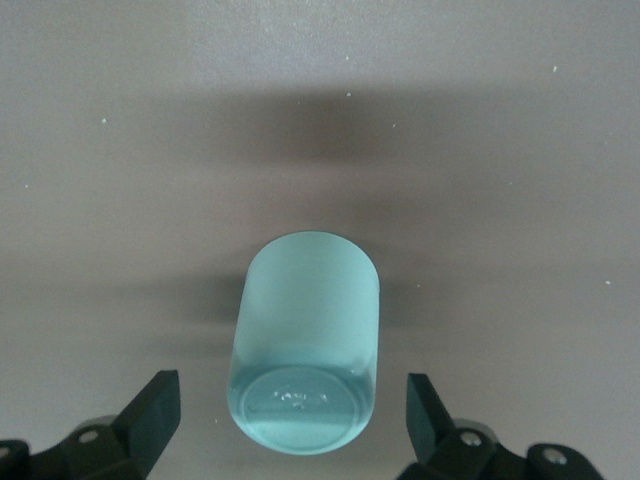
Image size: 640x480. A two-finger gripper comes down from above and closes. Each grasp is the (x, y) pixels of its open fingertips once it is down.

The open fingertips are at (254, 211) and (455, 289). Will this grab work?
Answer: No

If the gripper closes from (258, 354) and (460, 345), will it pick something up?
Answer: No

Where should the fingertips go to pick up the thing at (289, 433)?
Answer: [[212, 332], [397, 355]]

